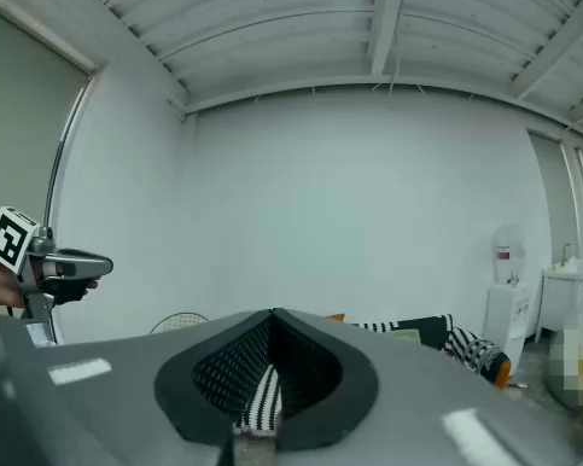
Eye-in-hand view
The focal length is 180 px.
From the viewpoint of this photo, the surface at 354,81 is 1.52 m away.
Of the surface at 182,219 and the surface at 132,95, the camera is farther from the surface at 182,219.
The surface at 275,285 has a depth from the camera of 1.72 m.
The camera sees the surface at 414,293 at a depth of 1.51 m.
The distance between the lens and the surface at 322,164 is 1.72 m.
The estimated distance from the surface at 414,293 to the surface at 322,164 is 1.51 m.
The estimated depth of the surface at 331,232 from the camera is 1.68 m.
In the real scene, the surface at 331,232 and the surface at 132,95 are separated by 2.34 m, point to point.
